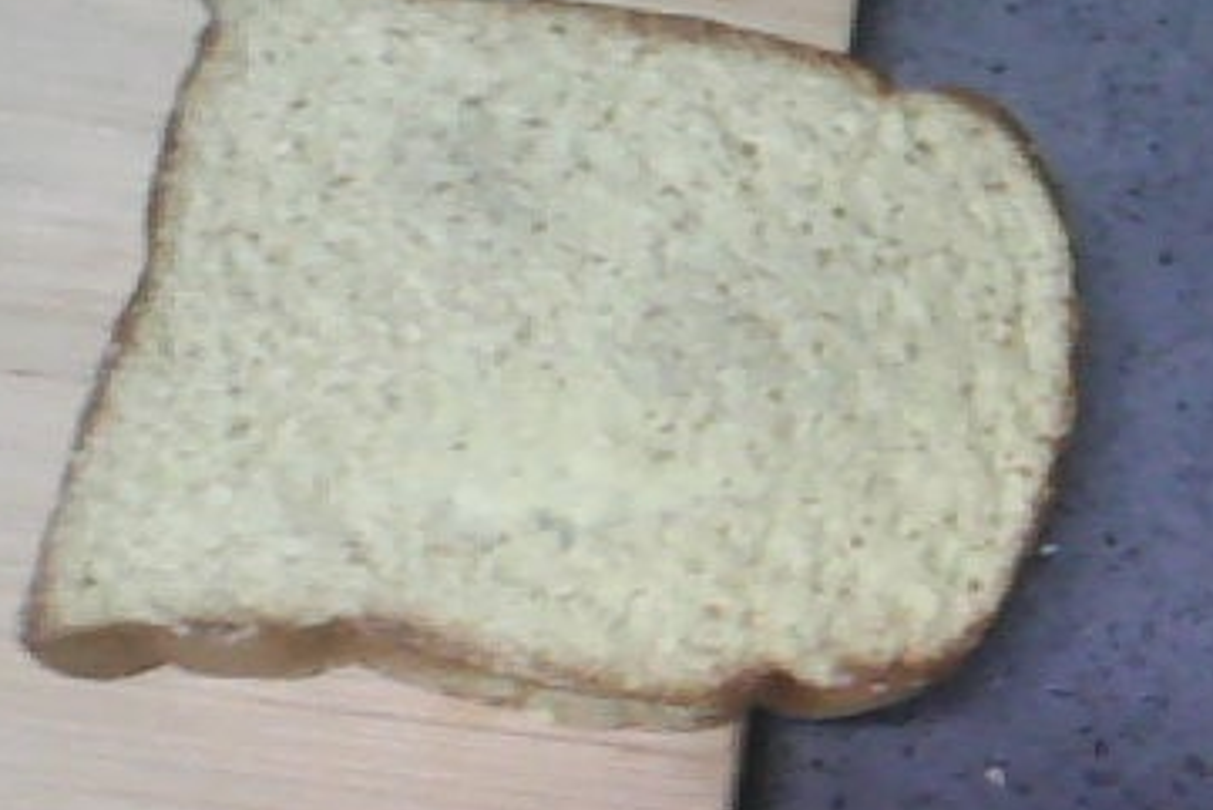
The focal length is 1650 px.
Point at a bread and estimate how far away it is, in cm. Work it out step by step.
Location: (596, 361)
Edges: (127, 304), (1052, 457)
Size in pixels = sqrt((1052 - 127)^2 + (457 - 304)^2) = 938 px
True size ≈ 13.9 cm
Depth = focal length * true size / size in pixels = 1650 * 13.9 / 938 = 24.5 cm
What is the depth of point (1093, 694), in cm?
27.0
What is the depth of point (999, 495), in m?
0.24
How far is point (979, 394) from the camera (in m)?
0.25
